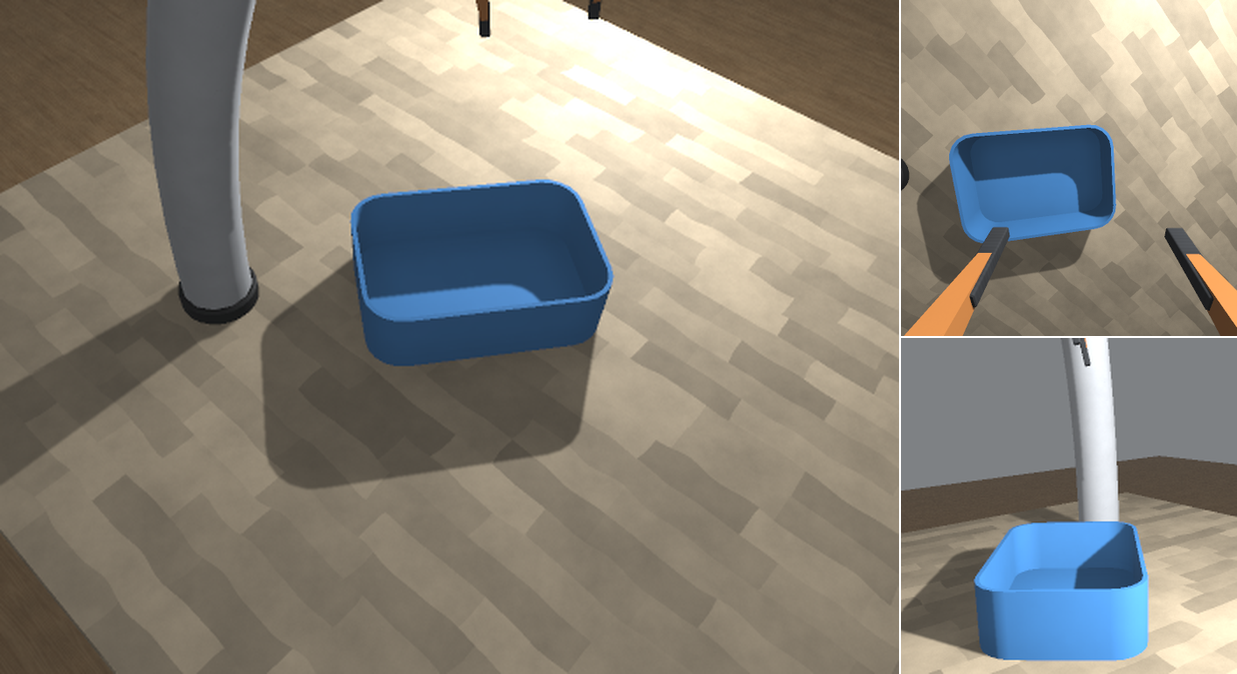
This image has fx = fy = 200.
Estimate, in the real 3D scene, the distance from the point at column 927, row 64 to the bin at column 1034, row 181.
Answer:
29.5 cm
camera to the bin at column 1034, row 181 distance pls
Answer:
43.1 cm
the depth at the point at column 1050, row 20?
Answer:
38.4 cm
Range to the point at column 928, row 197?
Answer:
41.8 cm
What's the z-distance of the point at column 961, row 229 from the camera?
Answer:
43.6 cm
Which of the point at column 1174, row 51 and the point at column 1039, row 334 is at the greater distance from the camera?
Answer:
The point at column 1039, row 334
